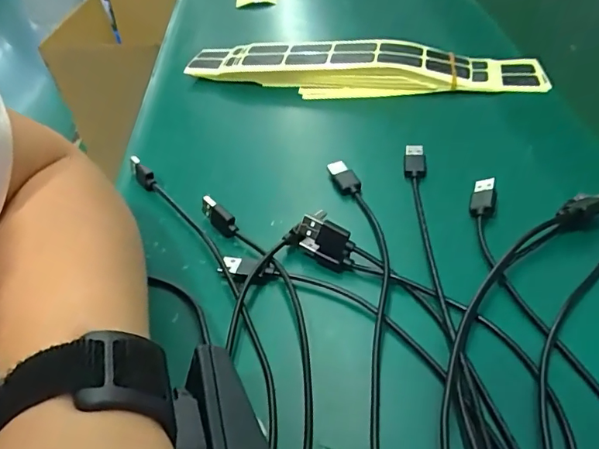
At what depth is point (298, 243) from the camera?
284mm

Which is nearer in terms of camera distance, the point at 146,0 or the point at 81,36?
the point at 146,0

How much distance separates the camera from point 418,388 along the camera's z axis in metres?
0.231

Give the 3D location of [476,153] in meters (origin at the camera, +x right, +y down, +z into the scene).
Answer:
(0.132, -0.053, 0.362)

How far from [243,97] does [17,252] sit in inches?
10.62

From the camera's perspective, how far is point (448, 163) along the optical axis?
1.194ft

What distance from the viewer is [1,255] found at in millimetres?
194

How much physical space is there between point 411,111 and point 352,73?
5.8cm

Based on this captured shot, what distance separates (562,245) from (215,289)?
0.668ft

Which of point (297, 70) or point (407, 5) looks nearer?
point (297, 70)

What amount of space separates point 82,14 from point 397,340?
1.265 meters

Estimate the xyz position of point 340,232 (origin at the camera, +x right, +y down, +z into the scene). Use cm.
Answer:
(2.3, 0.4, 26.6)

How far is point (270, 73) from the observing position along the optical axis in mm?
419

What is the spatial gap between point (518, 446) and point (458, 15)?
1.924 feet

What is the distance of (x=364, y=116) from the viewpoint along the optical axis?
0.402 m

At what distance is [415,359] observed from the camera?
0.236 metres

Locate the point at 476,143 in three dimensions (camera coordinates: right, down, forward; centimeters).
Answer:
(13.3, -6.1, 36.4)

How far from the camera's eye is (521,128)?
36.8 cm

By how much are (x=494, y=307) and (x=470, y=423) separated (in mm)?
72

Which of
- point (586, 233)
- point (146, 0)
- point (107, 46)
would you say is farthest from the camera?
point (107, 46)

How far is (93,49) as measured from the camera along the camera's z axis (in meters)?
1.230

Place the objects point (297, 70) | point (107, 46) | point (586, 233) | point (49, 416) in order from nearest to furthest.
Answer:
point (49, 416) < point (586, 233) < point (297, 70) < point (107, 46)

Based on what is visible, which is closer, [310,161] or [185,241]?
[185,241]
